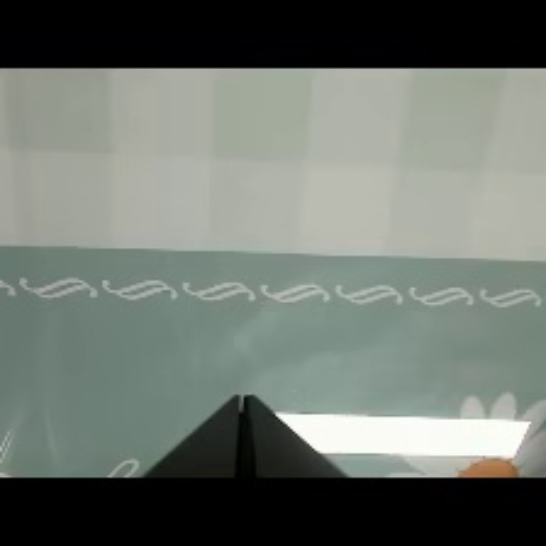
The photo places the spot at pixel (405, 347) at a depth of 30.2 cm.
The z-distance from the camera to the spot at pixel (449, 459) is 33.0 cm.
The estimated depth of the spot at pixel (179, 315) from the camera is 27.7 cm.
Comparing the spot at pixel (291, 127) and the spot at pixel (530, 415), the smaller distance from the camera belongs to the spot at pixel (291, 127).
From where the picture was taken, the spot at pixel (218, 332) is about 28.3 cm away.
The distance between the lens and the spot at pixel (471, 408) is 31.8 cm.
